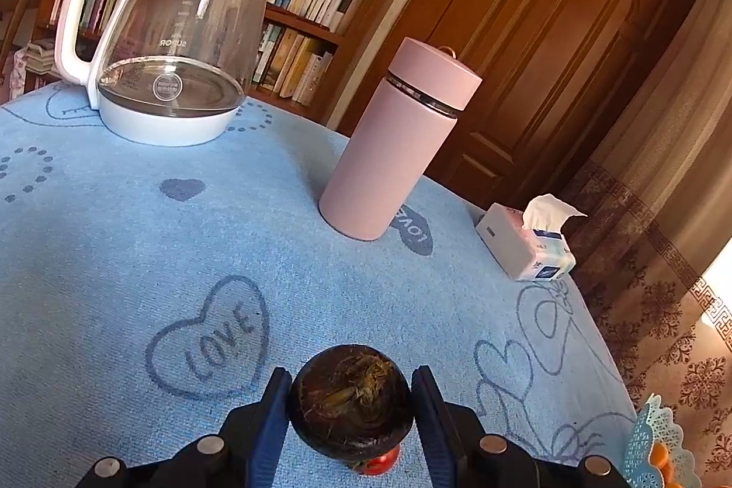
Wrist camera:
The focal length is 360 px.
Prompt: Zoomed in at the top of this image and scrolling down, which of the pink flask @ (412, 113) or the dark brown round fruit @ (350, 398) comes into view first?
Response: the pink flask

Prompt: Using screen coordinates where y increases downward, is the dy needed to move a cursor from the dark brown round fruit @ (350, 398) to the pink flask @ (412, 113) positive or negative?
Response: negative

